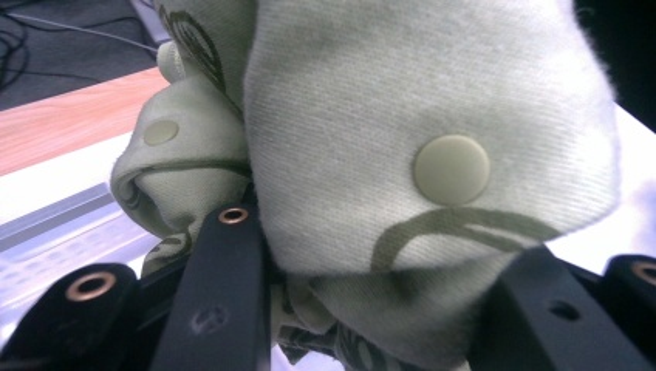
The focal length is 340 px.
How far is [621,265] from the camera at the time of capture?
2.64 inches

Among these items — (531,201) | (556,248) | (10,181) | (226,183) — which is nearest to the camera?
(531,201)

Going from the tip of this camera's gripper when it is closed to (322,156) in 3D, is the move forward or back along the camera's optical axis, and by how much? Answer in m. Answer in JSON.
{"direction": "back", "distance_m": 0.046}

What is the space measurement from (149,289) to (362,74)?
0.060m

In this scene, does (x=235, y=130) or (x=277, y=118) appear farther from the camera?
(x=235, y=130)

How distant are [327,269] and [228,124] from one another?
0.183ft

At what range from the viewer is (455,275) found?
2.44 inches

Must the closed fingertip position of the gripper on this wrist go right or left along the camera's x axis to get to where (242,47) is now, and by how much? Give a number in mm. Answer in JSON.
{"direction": "left", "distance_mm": 26}

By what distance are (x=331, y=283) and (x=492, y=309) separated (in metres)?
0.031

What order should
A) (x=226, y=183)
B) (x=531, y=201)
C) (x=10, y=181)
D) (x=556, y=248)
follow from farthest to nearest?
(x=556, y=248), (x=10, y=181), (x=226, y=183), (x=531, y=201)

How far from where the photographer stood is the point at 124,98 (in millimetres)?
407

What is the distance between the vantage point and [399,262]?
61mm

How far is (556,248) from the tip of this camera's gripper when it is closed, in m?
0.392

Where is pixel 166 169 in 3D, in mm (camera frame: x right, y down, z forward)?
(-44, -4, 90)

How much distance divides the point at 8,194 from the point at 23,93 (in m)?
1.007

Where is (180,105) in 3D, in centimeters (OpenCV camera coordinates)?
(-4.3, -2.3, 9.8)

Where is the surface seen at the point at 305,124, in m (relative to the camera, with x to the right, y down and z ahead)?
(-0.004, -0.011, 0.061)

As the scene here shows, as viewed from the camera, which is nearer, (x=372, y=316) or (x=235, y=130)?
(x=372, y=316)

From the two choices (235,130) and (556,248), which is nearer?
(235,130)

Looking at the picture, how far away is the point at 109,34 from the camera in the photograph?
3.964 ft

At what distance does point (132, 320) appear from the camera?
0.204 feet

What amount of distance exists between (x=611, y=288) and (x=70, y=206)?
384mm

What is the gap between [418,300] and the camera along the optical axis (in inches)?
2.55

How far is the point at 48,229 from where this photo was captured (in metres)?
0.297

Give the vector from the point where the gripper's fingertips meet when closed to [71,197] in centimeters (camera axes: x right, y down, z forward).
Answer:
(-24.8, 1.5, 20.8)

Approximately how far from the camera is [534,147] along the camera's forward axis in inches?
2.14

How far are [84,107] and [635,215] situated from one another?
2.299 feet
